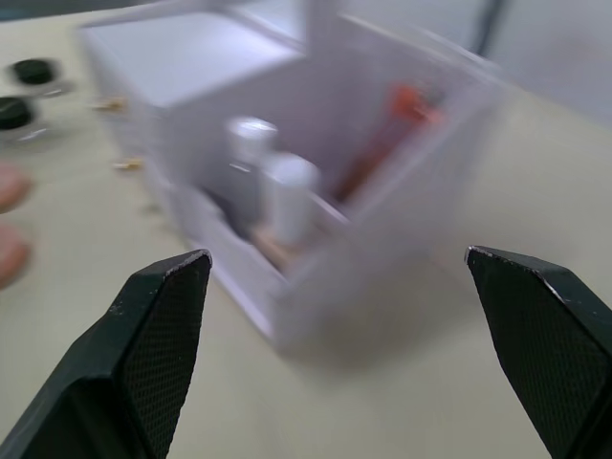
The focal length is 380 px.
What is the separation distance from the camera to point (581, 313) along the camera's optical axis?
0.206 ft

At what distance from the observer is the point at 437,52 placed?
0.842 ft

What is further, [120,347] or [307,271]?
[307,271]

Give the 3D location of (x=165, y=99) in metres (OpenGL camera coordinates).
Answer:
(-0.084, 0.074, -0.221)

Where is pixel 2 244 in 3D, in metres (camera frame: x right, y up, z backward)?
(-0.231, -0.014, -0.279)

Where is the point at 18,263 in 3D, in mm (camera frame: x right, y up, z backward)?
(-216, -29, -276)

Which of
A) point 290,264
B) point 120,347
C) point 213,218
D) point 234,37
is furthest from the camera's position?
point 234,37

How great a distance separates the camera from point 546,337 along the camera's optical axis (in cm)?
6.9

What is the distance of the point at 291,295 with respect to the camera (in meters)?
0.209

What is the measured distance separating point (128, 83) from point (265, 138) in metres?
0.097

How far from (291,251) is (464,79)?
160mm

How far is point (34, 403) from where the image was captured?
0.178 feet

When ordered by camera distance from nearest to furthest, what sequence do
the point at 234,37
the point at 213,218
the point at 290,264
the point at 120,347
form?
the point at 120,347, the point at 290,264, the point at 213,218, the point at 234,37

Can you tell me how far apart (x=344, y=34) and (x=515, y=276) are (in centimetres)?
25.2

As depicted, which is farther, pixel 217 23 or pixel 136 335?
pixel 217 23

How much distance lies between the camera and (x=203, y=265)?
0.317 ft

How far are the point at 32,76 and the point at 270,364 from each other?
451 millimetres

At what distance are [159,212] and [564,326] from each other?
31.1cm

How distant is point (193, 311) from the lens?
0.280ft

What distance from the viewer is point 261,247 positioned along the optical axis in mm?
219

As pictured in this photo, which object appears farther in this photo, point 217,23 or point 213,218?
point 217,23

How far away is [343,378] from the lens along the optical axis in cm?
23.2

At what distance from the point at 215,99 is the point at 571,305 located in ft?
0.726
